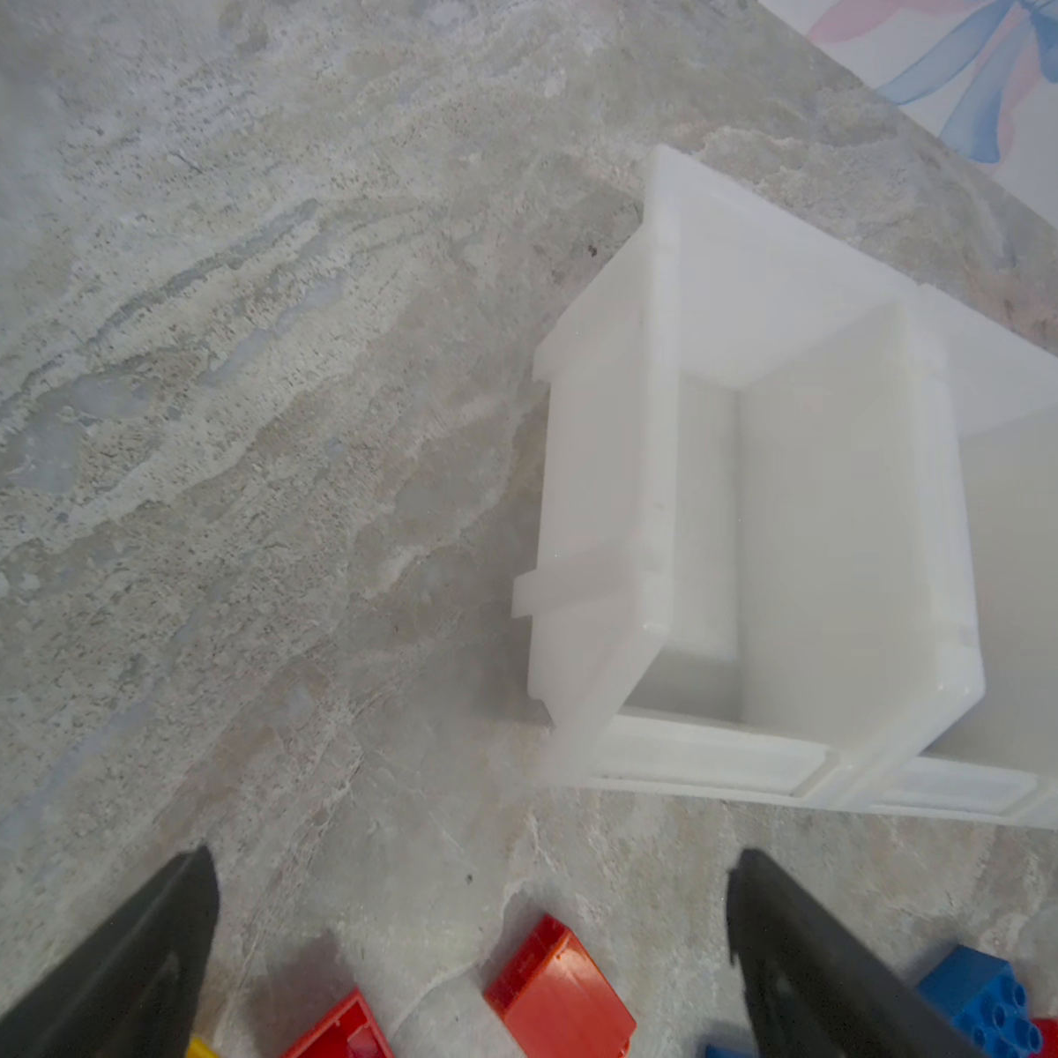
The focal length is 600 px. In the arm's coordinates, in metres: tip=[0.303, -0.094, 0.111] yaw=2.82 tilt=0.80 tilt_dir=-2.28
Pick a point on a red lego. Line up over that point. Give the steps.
Red lego: pixel (551, 997)
Spot straight below the gripper: (346, 801)
Gap right in the picture ≈ 0.063 m
Gap up in the picture ≈ -0.055 m
Picture right, in the arm's axes = (cos(yaw), sin(yaw)) = (cos(2.82), sin(2.82)) = (-0.949, 0.316)
Picture up, in the arm's axes = (-sin(yaw), cos(yaw)) = (-0.316, -0.949)
Move = gap right × picture right + gap up × picture up = 0.063 × (-0.949, 0.316) + (-0.055) × (-0.316, -0.949) = (-0.042, 0.072) m
Goal = tip + move = (0.303, -0.094) + (-0.042, 0.072) = (0.261, -0.022) m
Distance to move = √((-0.042)² + 0.072²) = 0.083 m
Lined up to begin with (within 0.02 m)? 0.083 ≥ 0.02, so no
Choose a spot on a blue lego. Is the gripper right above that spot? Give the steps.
Blue lego: pixel (974, 989)
Spot straight below the gripper: (346, 801)
Gap right in the picture ≈ 0.261 m
Gap up in the picture ≈ -0.081 m
Picture right, in the arm's axes = (cos(yaw), sin(yaw)) = (cos(2.82), sin(2.82)) = (-0.949, 0.316)
Picture up, in the arm's axes = (-sin(yaw), cos(yaw)) = (-0.316, -0.949)
Move = gap right × picture right + gap up × picture up = 0.261 × (-0.949, 0.316) + (-0.081) × (-0.316, -0.949) = (-0.222, 0.159) m
Goal = tip + move = (0.303, -0.094) + (-0.222, 0.159) = (0.081, 0.065) m
Distance to move = √((-0.222)² + 0.159²) = 0.273 m
Lined up (within 0.02 m)? 0.273 ≥ 0.02, so no
